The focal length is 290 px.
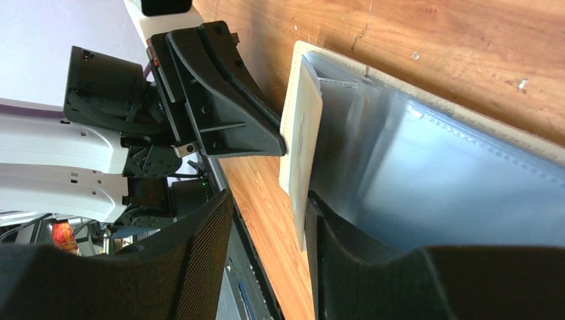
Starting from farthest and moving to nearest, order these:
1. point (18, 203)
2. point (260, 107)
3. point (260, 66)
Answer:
point (18, 203) > point (260, 66) > point (260, 107)

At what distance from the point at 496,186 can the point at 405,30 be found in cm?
6.8

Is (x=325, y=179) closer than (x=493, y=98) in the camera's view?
No

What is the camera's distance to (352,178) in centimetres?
15.2

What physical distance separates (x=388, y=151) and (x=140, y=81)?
0.797ft

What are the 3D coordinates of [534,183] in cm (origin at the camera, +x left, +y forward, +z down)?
(-7.2, 8.1, 0.7)

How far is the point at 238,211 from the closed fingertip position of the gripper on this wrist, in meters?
0.261

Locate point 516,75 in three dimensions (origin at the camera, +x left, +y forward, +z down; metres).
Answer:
(-0.069, 0.083, -0.024)

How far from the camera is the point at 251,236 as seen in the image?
33.7 centimetres

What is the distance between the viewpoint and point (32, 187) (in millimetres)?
324

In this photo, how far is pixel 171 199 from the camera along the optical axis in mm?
447

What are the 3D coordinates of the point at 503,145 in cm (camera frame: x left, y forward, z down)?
(-6.8, 8.6, -0.4)

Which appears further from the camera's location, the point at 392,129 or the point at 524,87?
the point at 392,129

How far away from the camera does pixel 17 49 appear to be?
1.702ft

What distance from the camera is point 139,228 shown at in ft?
1.414

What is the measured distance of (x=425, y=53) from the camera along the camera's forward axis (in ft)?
0.355

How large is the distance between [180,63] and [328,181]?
14.2cm

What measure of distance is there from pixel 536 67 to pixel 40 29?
2.292 ft

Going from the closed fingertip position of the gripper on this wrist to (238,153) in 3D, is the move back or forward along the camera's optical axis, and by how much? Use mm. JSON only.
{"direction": "forward", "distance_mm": 74}

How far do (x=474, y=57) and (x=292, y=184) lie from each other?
4.44 inches

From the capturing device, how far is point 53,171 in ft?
1.112

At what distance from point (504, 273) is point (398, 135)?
9.6cm

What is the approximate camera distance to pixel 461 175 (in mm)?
98

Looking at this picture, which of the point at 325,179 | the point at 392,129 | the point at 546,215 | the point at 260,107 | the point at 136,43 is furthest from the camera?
the point at 136,43

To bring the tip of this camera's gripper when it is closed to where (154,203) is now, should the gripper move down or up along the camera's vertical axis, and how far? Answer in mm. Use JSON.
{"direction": "down", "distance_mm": 46}

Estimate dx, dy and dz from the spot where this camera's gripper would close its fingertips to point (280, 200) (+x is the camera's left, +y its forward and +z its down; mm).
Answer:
(-6, 101, 17)

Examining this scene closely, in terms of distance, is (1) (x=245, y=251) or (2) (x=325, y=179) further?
(1) (x=245, y=251)
